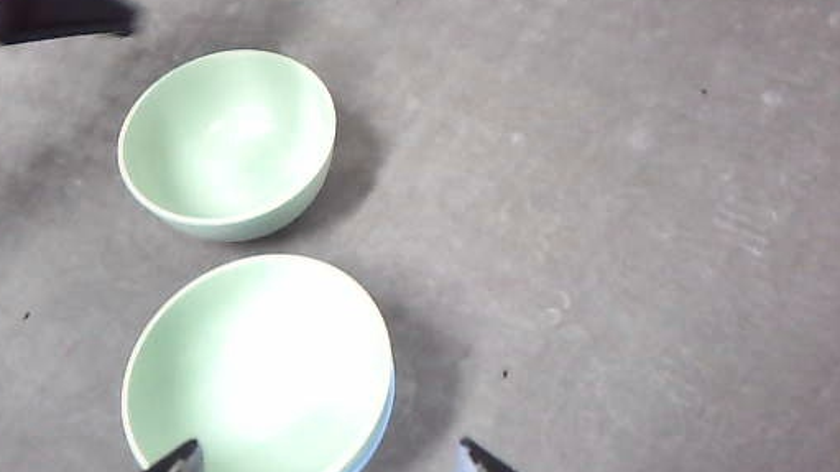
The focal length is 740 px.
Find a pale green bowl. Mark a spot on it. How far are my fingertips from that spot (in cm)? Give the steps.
Where the fingertips would meet: at (329, 458), depth ≈ 13.4 cm
Pale green bowl: at (224, 148), depth ≈ 50.1 cm
Ahead = object depth − fingertip depth = 50.1 − 13.4 = 36.7 cm
Right of the fingertips ≈ -7.2 cm
Down from the fingertips ≈ -13.8 cm
Total distance = √(ahead² + right² + down²) = √(36.7² + (-7.2)² + (-13.8)²) = 39.9 cm
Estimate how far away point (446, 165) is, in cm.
48.4
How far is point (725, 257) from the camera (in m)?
0.425
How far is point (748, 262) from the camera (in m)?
0.422
